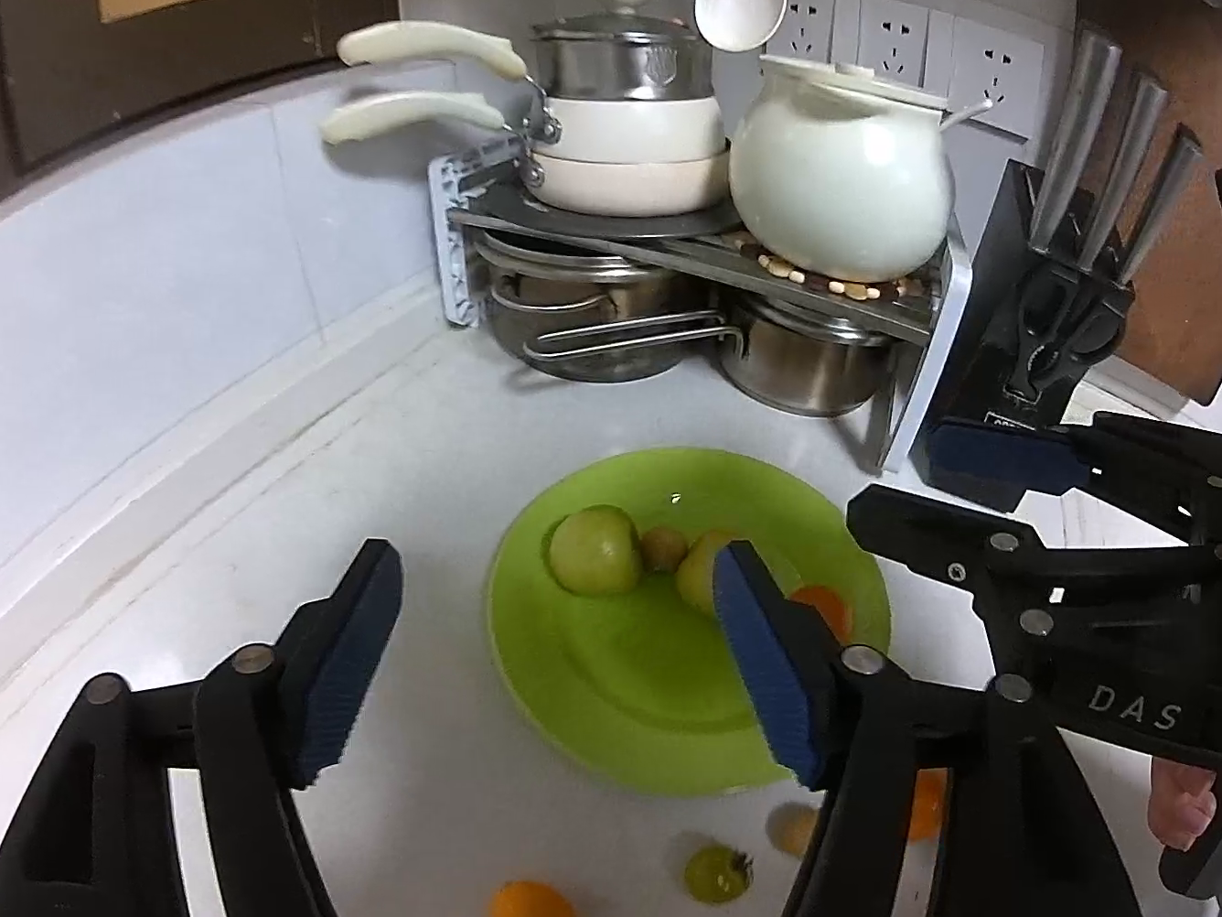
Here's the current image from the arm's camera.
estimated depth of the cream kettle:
264 millimetres
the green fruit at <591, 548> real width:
46 millimetres
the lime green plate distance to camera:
252 millimetres
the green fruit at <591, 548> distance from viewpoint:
274 millimetres
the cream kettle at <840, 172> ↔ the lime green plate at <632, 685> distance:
291 millimetres
